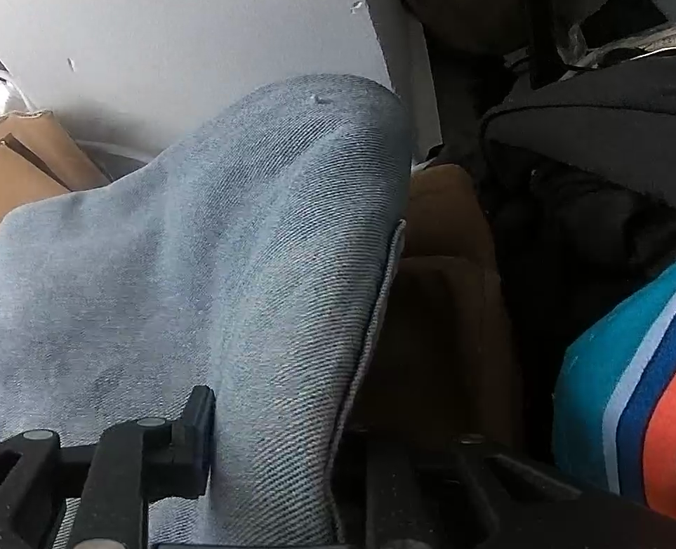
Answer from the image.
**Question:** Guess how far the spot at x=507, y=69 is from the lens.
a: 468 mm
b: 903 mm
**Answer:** a

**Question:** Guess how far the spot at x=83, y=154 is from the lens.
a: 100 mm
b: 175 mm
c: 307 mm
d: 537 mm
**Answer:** c

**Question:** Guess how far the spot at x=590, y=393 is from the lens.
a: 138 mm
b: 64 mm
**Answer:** a

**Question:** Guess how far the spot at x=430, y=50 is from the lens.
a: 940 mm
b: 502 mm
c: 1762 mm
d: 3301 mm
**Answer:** b

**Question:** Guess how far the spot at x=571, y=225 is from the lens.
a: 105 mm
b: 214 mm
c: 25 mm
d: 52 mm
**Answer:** b

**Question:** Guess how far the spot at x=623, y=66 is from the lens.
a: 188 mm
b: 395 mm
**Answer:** a

